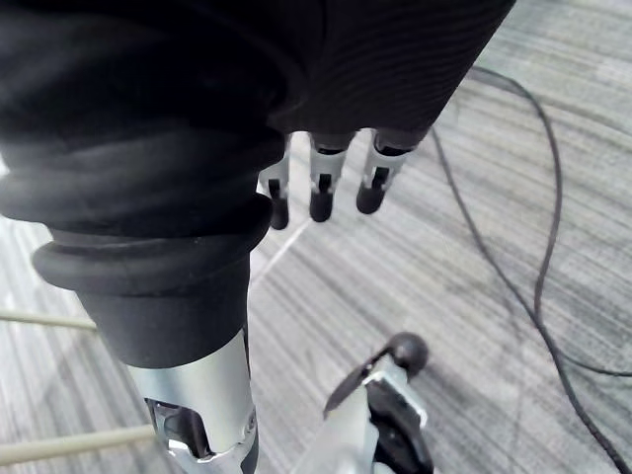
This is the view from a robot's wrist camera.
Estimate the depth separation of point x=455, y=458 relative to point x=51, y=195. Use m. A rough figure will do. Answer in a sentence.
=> Point x=455, y=458 is farther by 0.40 meters.
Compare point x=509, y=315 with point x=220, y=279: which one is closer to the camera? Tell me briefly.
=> point x=220, y=279
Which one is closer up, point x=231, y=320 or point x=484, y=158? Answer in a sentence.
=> Point x=231, y=320 is nearer.
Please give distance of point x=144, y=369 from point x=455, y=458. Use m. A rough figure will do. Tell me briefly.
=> 0.53 meters
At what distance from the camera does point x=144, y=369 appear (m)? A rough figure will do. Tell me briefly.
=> Close to 0.07 meters.
